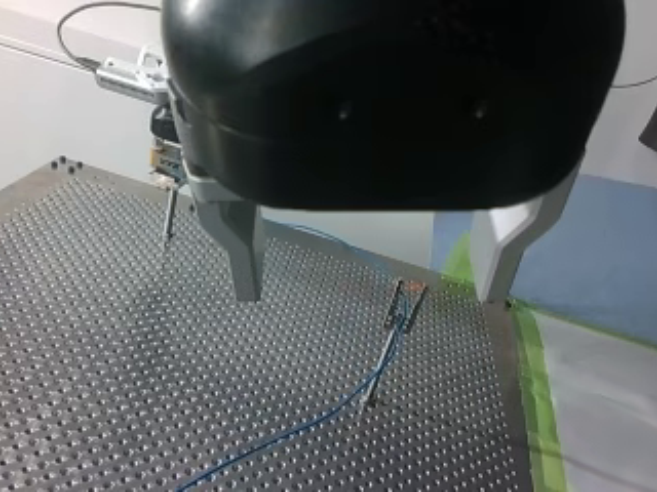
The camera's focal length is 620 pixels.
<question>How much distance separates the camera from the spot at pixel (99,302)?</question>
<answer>76.4 centimeters.</answer>
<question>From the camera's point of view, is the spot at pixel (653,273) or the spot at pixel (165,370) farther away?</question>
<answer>The spot at pixel (653,273).</answer>
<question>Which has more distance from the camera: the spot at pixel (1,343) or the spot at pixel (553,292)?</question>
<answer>The spot at pixel (553,292).</answer>
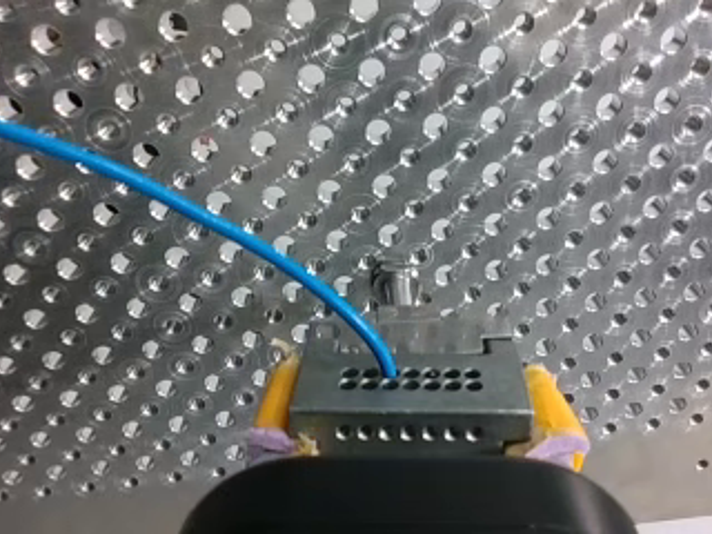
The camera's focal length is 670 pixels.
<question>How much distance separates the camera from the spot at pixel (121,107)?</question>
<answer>23.1 centimeters.</answer>
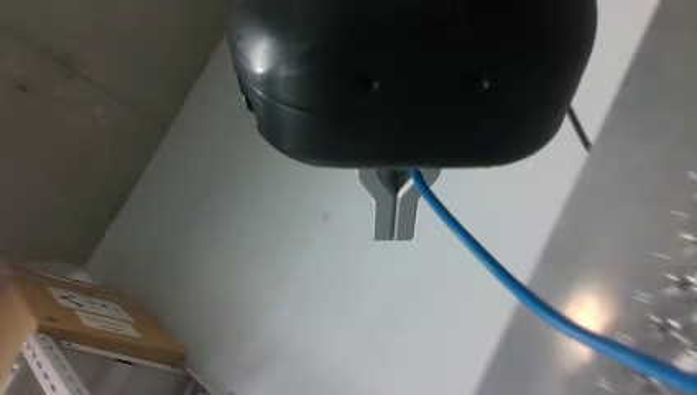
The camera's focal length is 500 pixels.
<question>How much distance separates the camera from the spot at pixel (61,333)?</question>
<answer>112.2 centimeters.</answer>
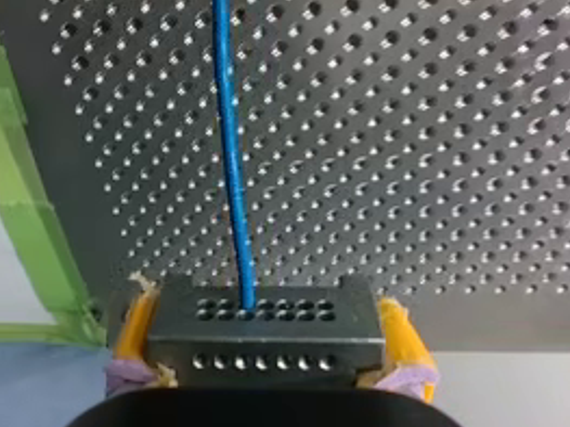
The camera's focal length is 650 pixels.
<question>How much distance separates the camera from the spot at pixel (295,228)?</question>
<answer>43.7 centimeters.</answer>
